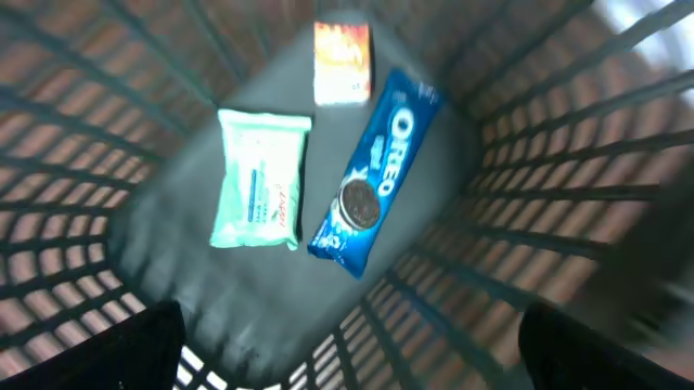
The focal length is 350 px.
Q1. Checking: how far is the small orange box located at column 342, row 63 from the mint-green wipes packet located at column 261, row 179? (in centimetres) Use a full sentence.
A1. The Euclidean distance from the small orange box located at column 342, row 63 to the mint-green wipes packet located at column 261, row 179 measures 14.1 cm.

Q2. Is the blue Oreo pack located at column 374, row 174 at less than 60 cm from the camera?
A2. yes

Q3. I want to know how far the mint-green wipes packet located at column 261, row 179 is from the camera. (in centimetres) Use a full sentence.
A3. The camera is separated from the mint-green wipes packet located at column 261, row 179 by 33.5 cm.

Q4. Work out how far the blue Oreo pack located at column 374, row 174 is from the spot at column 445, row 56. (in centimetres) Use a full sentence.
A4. Taking depth into account, the blue Oreo pack located at column 374, row 174 and the spot at column 445, row 56 are 12.9 cm apart.

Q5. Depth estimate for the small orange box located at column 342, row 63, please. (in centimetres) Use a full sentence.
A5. Looking through the camera, the small orange box located at column 342, row 63 is about 35.3 cm away.

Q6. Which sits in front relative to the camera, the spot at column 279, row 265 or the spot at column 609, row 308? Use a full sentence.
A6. The nearer to the camera, of the spot at column 279, row 265 and the spot at column 609, row 308, is the spot at column 609, row 308.

